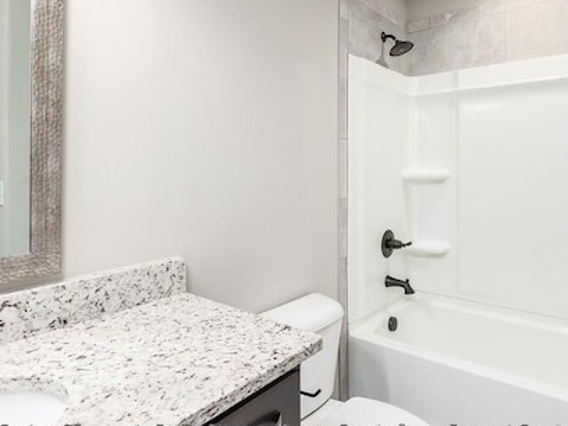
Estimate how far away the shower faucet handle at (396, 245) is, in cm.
234.0
